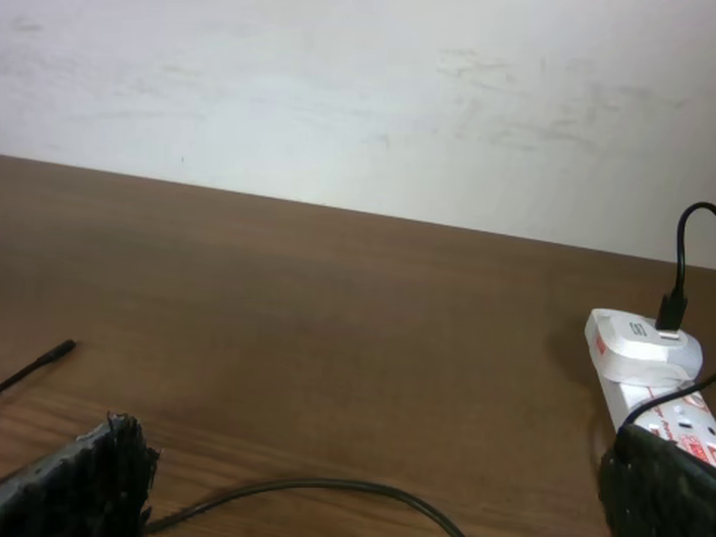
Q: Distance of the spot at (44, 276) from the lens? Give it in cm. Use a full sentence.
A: From where the picture was taken, the spot at (44, 276) is about 44.9 cm away.
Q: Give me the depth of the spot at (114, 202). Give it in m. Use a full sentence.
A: The spot at (114, 202) has a depth from the camera of 0.601 m.
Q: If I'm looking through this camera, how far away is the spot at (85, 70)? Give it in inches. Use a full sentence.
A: From the viewpoint of this photo, the spot at (85, 70) is 24.6 in away.
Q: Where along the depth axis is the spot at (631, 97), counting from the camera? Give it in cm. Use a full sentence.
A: The spot at (631, 97) lies at roughly 51.3 cm from the camera.
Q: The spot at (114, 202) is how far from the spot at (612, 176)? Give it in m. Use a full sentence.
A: The spot at (114, 202) lies at a distance from the spot at (612, 176) of about 0.600 m.
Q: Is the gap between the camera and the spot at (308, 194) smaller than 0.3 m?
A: No
